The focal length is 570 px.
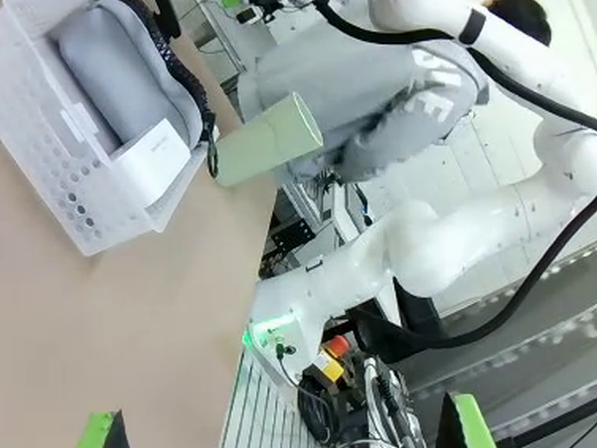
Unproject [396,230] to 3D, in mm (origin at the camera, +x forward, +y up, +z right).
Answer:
(958, -10, 166)

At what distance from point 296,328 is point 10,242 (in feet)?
2.376

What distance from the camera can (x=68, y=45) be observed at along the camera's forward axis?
1.760 ft

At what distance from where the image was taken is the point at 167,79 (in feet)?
1.926

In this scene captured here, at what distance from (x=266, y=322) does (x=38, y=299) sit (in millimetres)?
676

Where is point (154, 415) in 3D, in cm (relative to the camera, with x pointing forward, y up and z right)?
(43.5, -15.5, -11.4)

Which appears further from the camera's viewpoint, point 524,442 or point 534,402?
point 534,402

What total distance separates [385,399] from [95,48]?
3.454ft

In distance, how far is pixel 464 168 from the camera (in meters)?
3.755

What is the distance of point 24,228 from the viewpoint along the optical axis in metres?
0.390

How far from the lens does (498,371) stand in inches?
143.28

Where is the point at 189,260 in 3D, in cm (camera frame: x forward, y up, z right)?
(62.3, -4.0, -12.0)

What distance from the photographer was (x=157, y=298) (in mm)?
526

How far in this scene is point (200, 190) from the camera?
75.0 centimetres

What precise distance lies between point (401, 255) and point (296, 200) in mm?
1201

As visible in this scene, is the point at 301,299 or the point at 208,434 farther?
the point at 301,299

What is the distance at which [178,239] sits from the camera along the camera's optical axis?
0.624 meters

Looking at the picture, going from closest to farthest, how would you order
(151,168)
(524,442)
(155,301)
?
(151,168), (155,301), (524,442)

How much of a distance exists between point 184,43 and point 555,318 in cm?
349.4

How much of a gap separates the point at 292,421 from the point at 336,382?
0.813 ft

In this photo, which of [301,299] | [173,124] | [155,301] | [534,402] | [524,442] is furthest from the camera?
[534,402]

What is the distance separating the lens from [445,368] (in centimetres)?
385.6

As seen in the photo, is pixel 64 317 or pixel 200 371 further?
pixel 200 371
